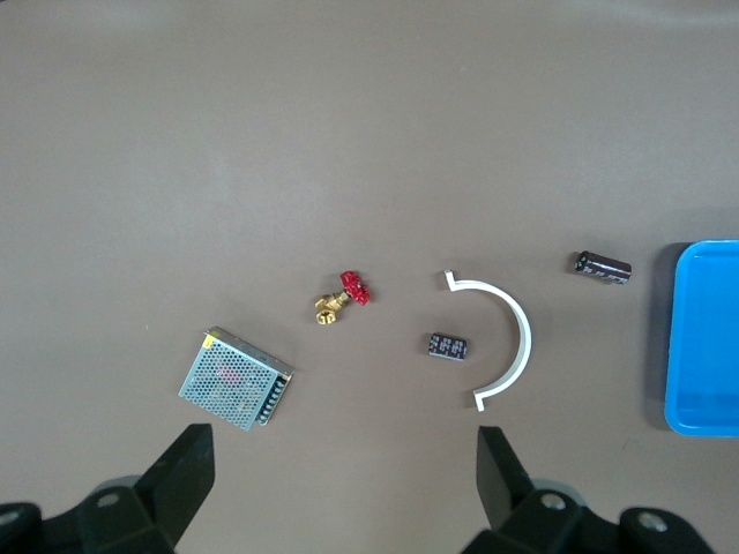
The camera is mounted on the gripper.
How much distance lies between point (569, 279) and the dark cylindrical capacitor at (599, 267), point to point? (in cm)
Close to 4.4 centimetres.
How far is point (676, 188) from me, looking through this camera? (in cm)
Maybe 58.7 centimetres.
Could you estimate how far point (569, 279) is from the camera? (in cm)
60.8 centimetres.
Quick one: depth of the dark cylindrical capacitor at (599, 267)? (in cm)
I'd say 57.7 centimetres.
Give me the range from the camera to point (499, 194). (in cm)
Its depth is about 59.7 centimetres.
